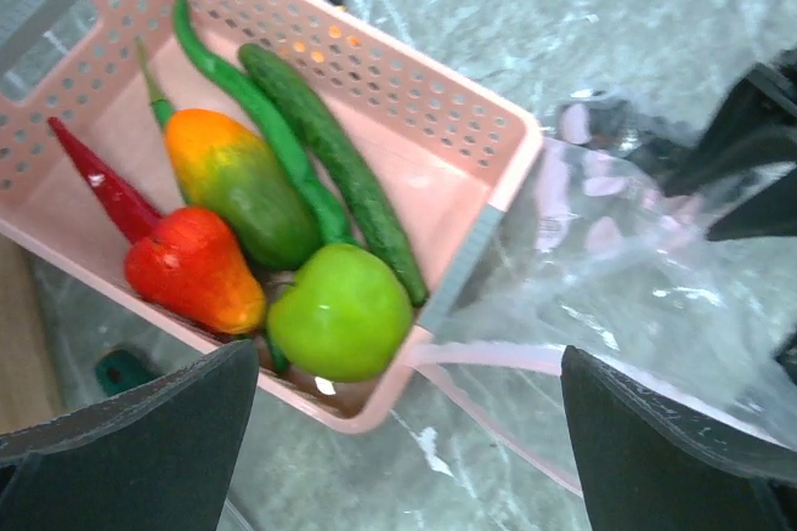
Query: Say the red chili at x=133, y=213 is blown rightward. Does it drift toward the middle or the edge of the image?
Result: the middle
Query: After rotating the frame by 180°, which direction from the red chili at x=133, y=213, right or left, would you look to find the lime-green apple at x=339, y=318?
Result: left
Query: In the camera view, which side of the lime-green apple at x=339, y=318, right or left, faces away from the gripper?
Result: left
